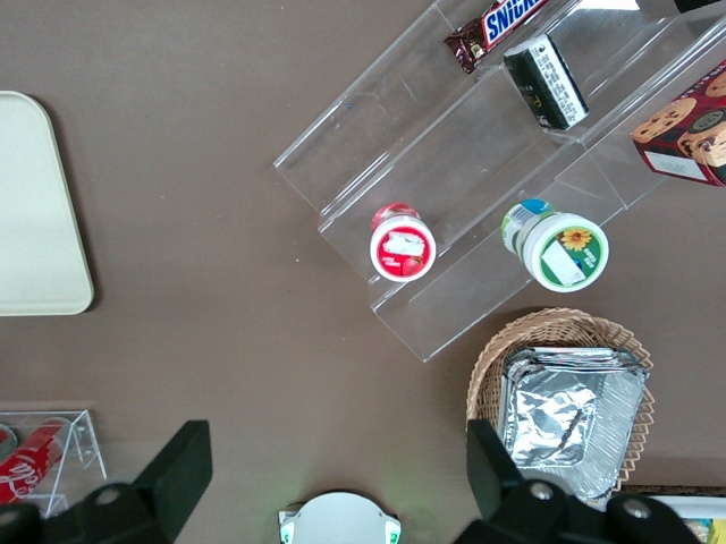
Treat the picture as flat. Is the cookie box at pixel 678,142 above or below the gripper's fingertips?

Above

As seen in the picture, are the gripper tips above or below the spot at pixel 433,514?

Above

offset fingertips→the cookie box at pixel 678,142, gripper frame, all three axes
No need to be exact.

Right by 22cm, then up by 12cm, then forward by 16cm

